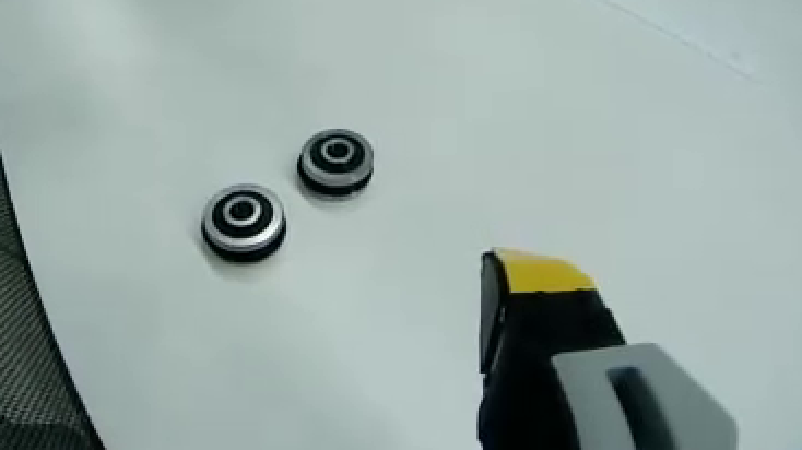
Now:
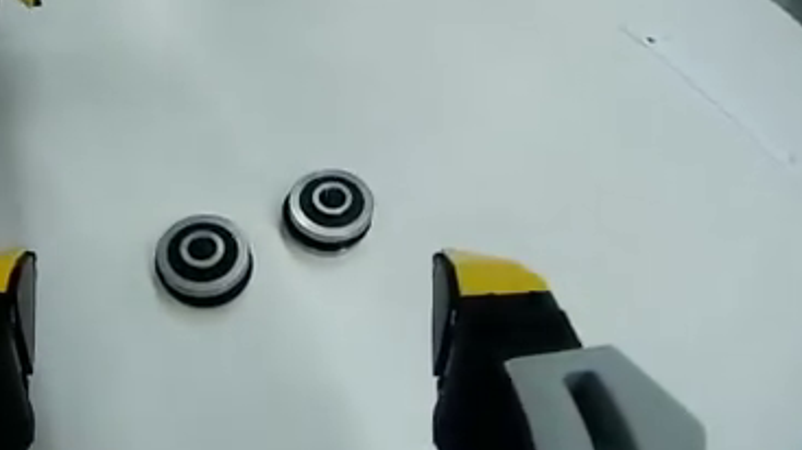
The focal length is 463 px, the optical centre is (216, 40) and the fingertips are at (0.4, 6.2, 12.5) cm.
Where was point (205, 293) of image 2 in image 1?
[251, 248]
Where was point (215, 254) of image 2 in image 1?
[253, 214]
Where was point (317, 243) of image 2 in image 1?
[332, 189]
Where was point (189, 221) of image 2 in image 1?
[225, 192]
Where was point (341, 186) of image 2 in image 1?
[343, 141]
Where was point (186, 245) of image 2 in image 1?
[228, 211]
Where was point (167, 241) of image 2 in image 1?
[210, 211]
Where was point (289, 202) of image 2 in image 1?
[302, 159]
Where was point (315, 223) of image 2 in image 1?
[327, 172]
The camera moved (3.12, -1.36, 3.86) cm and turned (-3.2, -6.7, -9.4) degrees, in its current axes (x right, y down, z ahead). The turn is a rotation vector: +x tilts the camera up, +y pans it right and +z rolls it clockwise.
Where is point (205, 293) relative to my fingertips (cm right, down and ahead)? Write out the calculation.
Same point in image 1: (251, 248)
Lens distortion: large, but it mostly cancels out here
Corrected for the turn = (251, 248) rotated by (3.2, 6.7, 9.4) degrees = (272, 227)
Disparity in x = 272 - 205 = 67 px
Pixels from centre = 272 - 216 = 56 px
Depth = (focal length · move right - pixels from centre · move ahead) / disparity = (463 · 3.12 - 56 · 3.86) / 67 = (1444.56 - 216.16) / 67 = 1228.4 / 67 = 18.3 cm
Right of the camera ≈ -0.5 cm
Down from the camera ≈ 11.3 cm
Offset = (right, down, depth) - fingertips = (-0.5, 11.3, 18.3) - (0.4, 6.2, 12.5) = (-0.9, 5.1, 5.8) cm
Would the fingertips close on that exact spot? no
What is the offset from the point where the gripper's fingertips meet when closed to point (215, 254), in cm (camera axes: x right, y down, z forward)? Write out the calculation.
Same point in image 1: (253, 214)
Lens distortion: large, but it mostly cancels out here
Corrected for the turn = (253, 214) rotated by (3.2, 6.7, 9.4) degrees = (280, 195)
Disparity in x = 280 - 215 = 65 px
Pixels from centre = 280 - 216 = 64 px
Depth = (focal length · move right - pixels from centre · move ahead) / disparity = (463 · 3.12 - 64 · 3.86) / 65 = (1444.56 - 247.04) / 65 = 1197.52 / 65 = 18.4 cm
Right of the camera ≈ -0.1 cm
Down from the camera ≈ 9.3 cm
Offset = (right, down, depth) - fingertips = (-0.1, 9.3, 18.4) - (0.4, 6.2, 12.5) = (-0.5, 3.1, 5.9) cm
Would the fingertips close on that exact spot? no
